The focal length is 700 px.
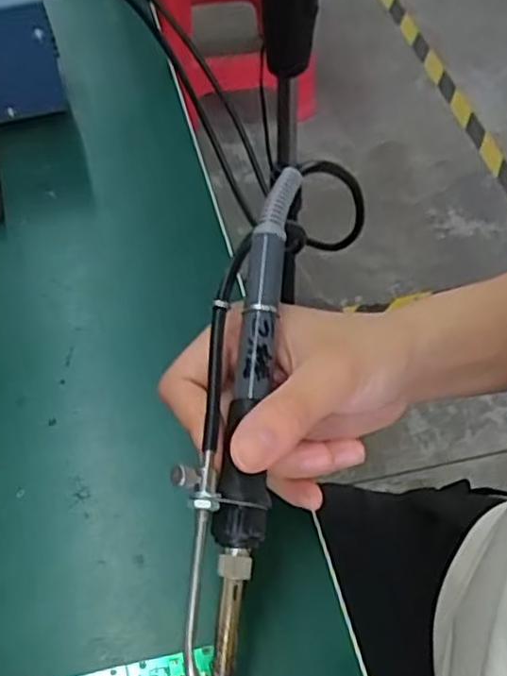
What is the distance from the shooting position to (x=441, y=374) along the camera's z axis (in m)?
0.324

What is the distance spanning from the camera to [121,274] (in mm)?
404

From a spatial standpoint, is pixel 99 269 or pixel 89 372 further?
pixel 99 269

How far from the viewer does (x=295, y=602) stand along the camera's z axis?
0.870 feet

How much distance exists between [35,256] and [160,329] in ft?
0.294

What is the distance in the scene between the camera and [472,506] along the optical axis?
1.600 feet

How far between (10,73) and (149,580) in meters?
0.331

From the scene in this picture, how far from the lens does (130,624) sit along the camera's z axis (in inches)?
10.28

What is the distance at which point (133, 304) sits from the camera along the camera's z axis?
384mm

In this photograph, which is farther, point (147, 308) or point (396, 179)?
point (396, 179)

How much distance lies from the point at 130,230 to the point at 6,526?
20.2 centimetres

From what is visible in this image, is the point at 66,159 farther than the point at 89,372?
Yes

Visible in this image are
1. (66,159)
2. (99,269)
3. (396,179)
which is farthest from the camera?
(396,179)

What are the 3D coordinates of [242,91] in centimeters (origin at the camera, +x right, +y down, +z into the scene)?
(-3.0, -55.2, 180.0)

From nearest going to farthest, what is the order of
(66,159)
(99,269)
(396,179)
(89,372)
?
(89,372) → (99,269) → (66,159) → (396,179)

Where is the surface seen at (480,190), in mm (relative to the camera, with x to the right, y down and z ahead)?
(506, -312, 1706)

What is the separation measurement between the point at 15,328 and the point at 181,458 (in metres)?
0.120

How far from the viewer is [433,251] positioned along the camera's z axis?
1567mm

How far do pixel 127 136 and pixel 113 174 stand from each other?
0.040 meters

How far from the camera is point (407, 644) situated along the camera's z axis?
17.39 inches

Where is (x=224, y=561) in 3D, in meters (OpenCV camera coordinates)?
(-0.010, 0.079, 0.236)

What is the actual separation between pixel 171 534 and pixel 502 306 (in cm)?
18.1

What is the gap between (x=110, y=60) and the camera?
1.850ft
